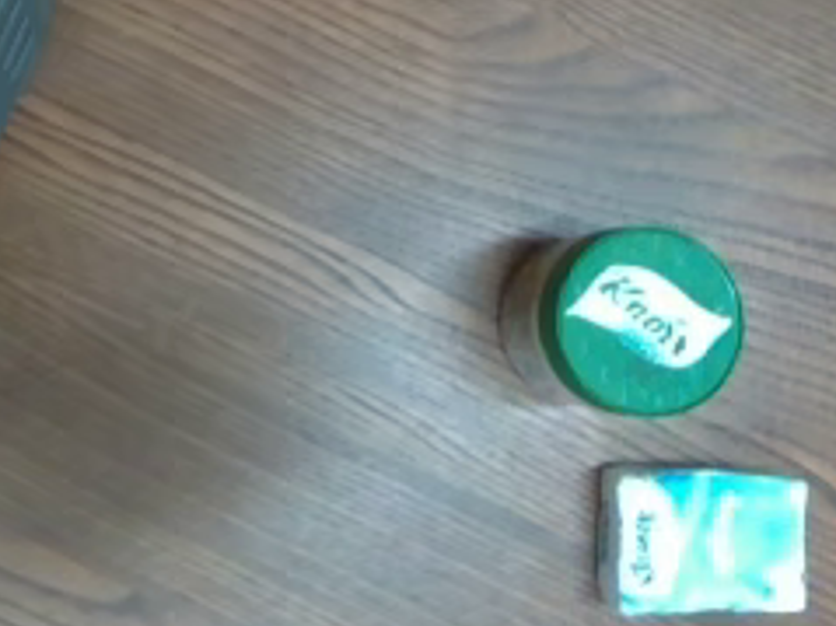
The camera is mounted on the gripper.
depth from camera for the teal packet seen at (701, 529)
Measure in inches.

From the lens, the teal packet seen at (701, 529) is about 17.1 in away.

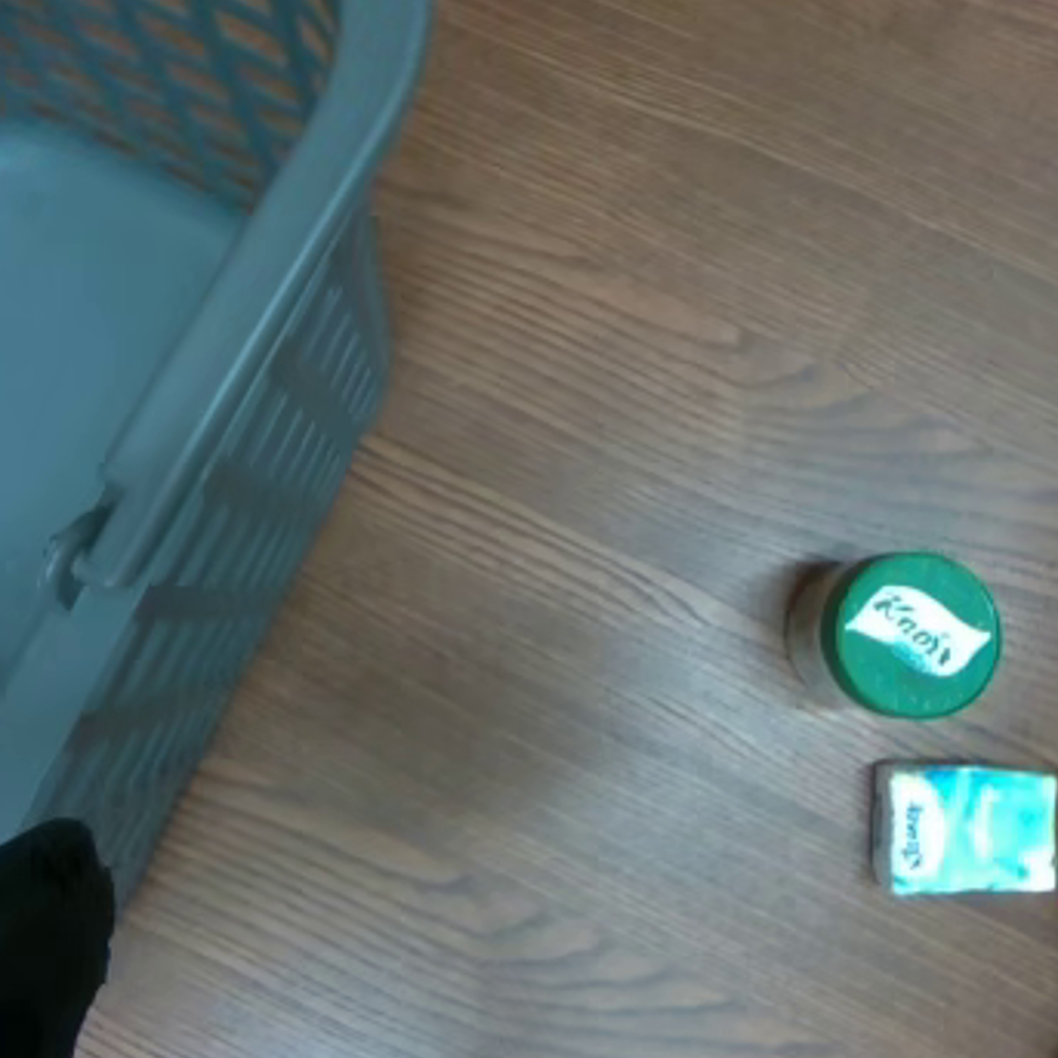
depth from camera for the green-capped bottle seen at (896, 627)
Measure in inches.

From the lens, the green-capped bottle seen at (896, 627) is about 15.2 in away.

